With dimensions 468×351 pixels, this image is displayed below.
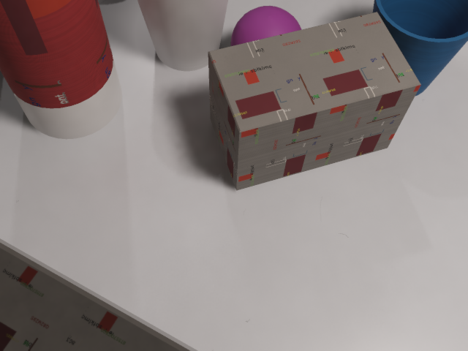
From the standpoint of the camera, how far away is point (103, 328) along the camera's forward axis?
3.910 ft

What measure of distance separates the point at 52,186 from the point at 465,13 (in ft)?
1.065

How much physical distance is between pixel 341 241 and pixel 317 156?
0.202ft

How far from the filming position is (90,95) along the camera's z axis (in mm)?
373

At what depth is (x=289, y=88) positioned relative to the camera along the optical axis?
33.3 centimetres

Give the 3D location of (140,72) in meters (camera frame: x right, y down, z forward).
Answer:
(-0.077, -0.084, 0.436)

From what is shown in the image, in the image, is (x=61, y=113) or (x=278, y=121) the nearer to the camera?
(x=278, y=121)

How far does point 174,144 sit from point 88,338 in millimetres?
909

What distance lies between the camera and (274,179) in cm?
39.0

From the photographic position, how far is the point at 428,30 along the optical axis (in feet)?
1.397

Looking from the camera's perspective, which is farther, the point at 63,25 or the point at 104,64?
the point at 104,64

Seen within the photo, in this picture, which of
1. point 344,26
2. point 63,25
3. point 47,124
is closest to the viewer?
point 63,25

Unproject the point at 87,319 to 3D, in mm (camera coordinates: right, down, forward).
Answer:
(-329, 324, 1200)

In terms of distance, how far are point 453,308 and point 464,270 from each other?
2.9 centimetres

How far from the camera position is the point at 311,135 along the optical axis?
35.0 cm

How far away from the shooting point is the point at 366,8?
0.474 meters

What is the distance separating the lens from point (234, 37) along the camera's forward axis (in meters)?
0.403

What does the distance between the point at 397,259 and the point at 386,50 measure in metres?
0.140

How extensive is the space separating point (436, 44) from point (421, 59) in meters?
0.020

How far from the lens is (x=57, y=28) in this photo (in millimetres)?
311

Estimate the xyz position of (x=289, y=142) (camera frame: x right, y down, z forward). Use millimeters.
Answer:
(36, -22, 348)

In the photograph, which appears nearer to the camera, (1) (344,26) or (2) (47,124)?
(1) (344,26)

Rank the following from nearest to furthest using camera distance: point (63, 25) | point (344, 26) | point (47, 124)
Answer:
point (63, 25) → point (344, 26) → point (47, 124)
